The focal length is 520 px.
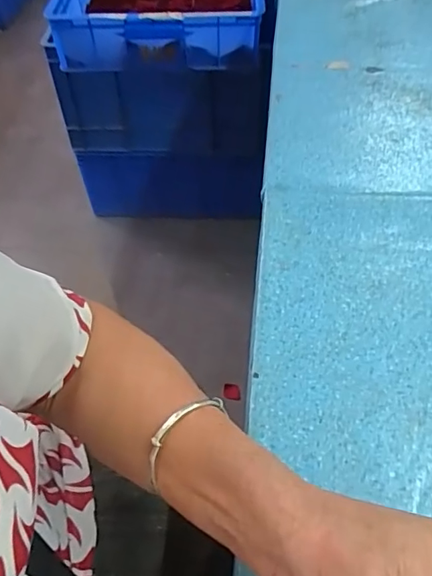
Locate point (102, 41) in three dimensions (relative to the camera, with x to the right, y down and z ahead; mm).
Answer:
(-219, -473, 961)

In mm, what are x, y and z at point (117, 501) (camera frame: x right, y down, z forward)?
(-77, 166, 410)

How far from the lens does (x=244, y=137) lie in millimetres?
1203

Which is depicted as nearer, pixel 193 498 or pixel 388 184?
pixel 193 498

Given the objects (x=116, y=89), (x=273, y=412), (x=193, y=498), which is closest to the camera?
(x=193, y=498)

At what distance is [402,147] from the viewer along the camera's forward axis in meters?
0.53

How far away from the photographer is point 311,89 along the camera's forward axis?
62.1 cm

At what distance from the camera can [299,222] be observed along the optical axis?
0.47 meters

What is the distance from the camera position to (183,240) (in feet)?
4.75

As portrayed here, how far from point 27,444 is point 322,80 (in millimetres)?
543

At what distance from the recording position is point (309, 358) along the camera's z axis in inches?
15.13

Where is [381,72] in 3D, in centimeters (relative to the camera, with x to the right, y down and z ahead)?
(20.6, -26.8, 63.3)

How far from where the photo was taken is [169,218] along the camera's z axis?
1509 millimetres

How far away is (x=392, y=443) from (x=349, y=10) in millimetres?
668

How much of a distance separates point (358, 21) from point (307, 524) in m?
0.72

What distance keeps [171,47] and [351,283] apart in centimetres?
75.8

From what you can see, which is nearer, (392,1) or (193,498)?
(193,498)

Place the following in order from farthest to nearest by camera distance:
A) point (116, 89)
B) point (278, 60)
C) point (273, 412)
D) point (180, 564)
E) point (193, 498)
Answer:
point (116, 89)
point (278, 60)
point (180, 564)
point (273, 412)
point (193, 498)

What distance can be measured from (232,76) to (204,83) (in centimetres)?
7.6

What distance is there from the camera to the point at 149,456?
305mm

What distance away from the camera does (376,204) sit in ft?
1.58

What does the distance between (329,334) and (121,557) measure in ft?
0.74

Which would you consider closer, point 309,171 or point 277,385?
point 277,385
